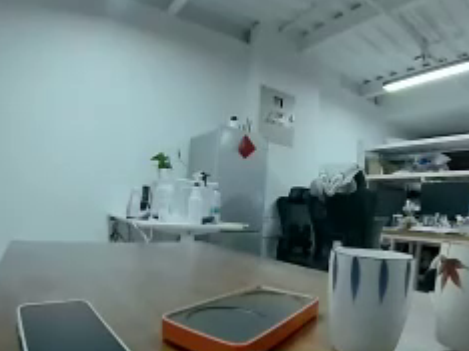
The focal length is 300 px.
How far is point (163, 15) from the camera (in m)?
2.62
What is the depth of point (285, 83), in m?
3.41
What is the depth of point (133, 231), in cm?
220.0
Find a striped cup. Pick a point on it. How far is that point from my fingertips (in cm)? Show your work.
Where the fingertips would meet: pixel (278, 350), depth ≈ 11.0 cm
Striped cup: pixel (371, 303), depth ≈ 24.4 cm
Ahead = object depth - fingertip depth = 24.4 - 11.0 = 13.4 cm
Right of the fingertips ≈ 9.0 cm
Down from the fingertips ≈ 2.6 cm
Distance = √(ahead² + right² + down²) = √(13.4² + 9.0² + 2.6²) = 16.3 cm
